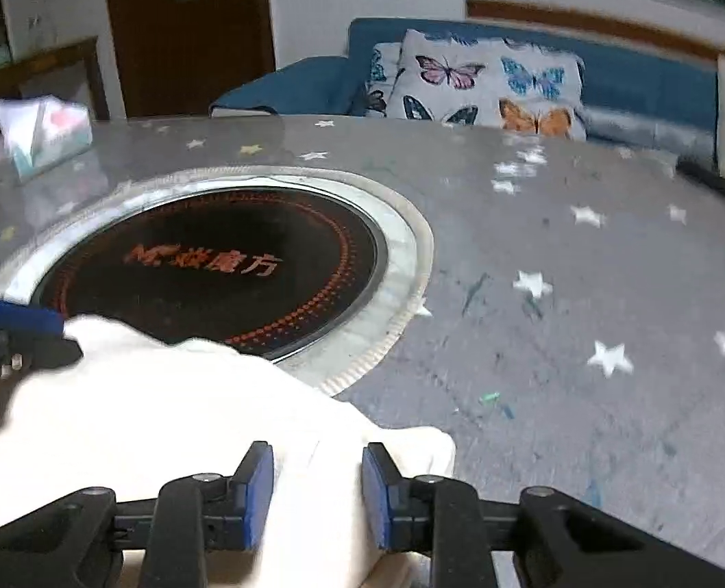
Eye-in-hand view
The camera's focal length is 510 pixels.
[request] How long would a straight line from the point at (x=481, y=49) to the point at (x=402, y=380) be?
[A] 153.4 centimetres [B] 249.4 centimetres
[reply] [A] 153.4 centimetres
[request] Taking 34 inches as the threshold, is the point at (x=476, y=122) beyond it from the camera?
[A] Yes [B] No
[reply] [A] Yes
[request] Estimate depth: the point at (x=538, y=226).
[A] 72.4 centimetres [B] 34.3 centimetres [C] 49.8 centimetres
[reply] [B] 34.3 centimetres
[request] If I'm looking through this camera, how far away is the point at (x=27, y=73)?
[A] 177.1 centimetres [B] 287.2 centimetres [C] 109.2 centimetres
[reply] [A] 177.1 centimetres
